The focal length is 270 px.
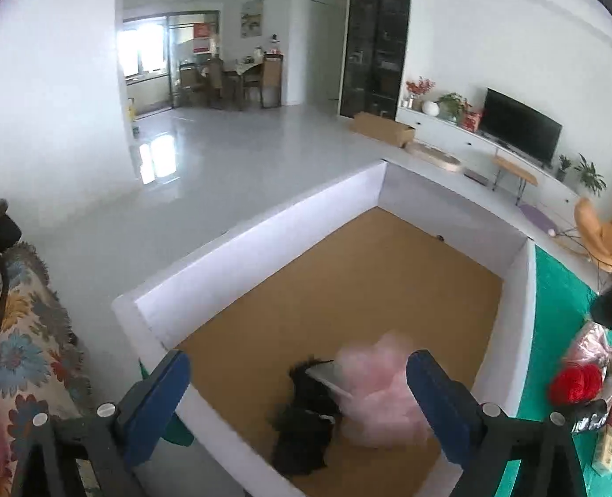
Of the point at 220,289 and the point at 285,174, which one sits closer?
the point at 220,289

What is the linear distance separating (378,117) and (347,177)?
9.099 feet

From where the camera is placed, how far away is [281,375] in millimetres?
255

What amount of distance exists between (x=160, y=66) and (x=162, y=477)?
5401mm

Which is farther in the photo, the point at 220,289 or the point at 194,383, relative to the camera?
the point at 220,289

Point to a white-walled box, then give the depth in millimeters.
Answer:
(276,228), 325 millimeters

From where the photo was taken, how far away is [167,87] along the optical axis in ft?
12.492

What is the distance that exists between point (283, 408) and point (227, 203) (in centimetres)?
160.2

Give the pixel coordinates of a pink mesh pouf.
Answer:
(381, 392)

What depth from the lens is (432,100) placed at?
2.529 meters

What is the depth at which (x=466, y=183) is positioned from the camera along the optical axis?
86.25 inches

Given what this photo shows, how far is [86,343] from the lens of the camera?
845mm

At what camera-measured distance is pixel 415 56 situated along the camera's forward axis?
2.337 meters

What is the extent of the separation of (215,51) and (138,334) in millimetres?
5512

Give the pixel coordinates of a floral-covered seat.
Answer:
(28, 348)

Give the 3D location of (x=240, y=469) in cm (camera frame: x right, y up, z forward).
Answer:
(-3.7, -12.5, 11.4)

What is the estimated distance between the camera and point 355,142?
8.871 feet

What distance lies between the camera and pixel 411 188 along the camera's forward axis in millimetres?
477

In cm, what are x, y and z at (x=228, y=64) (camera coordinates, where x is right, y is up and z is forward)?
(-128.6, 324.1, 379.9)

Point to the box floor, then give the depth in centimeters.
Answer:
[381, 276], 38.3 centimeters

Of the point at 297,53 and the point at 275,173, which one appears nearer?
the point at 275,173
